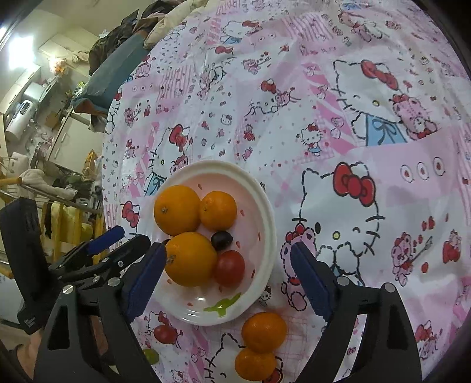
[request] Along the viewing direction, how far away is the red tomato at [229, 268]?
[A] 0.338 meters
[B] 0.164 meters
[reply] [B] 0.164 meters
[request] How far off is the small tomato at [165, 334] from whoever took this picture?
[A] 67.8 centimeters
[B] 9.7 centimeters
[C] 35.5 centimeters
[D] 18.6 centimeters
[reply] [D] 18.6 centimeters
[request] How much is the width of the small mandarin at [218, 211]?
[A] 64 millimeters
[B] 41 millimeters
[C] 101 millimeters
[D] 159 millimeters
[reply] [B] 41 millimeters
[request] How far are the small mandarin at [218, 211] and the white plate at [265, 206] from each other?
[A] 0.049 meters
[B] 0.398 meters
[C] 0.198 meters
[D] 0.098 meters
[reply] [A] 0.049 meters
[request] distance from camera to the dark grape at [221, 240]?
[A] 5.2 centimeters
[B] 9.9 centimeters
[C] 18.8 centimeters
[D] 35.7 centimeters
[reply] [C] 18.8 centimeters
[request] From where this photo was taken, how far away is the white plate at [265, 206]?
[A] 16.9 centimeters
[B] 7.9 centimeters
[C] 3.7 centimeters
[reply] [A] 16.9 centimeters
